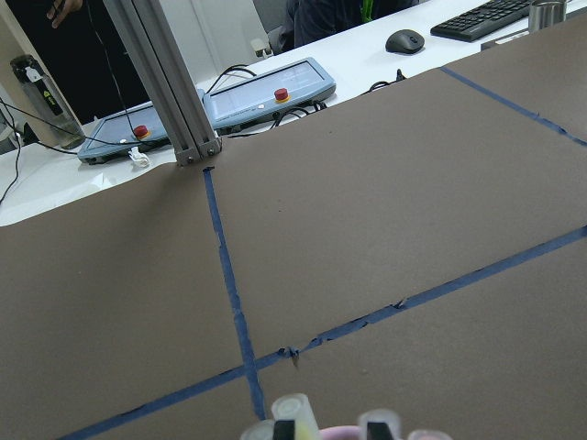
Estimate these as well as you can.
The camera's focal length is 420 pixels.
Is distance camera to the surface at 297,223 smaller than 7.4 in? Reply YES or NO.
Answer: NO
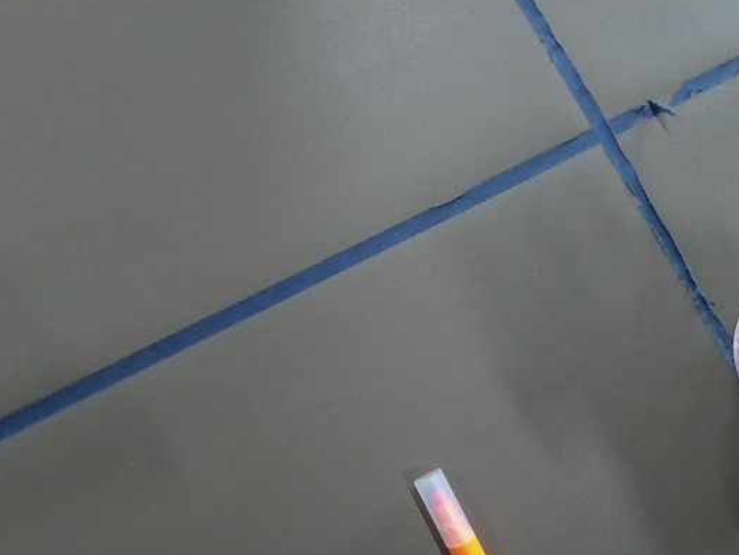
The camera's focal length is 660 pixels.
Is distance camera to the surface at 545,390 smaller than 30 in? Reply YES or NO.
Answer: YES
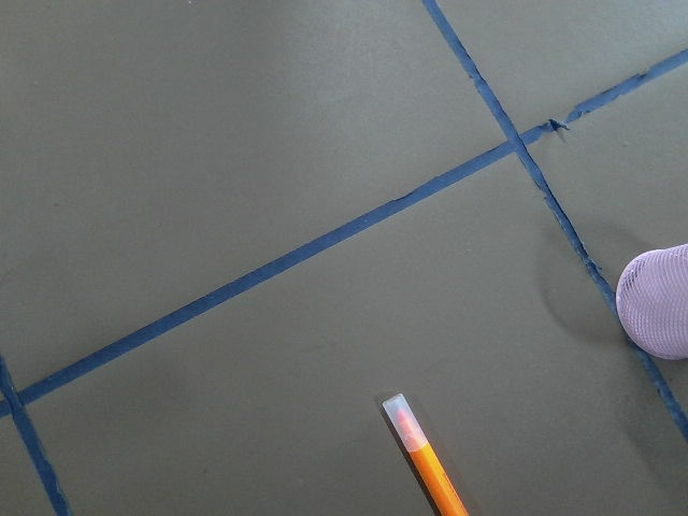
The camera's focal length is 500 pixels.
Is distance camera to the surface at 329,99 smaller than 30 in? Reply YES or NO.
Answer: YES
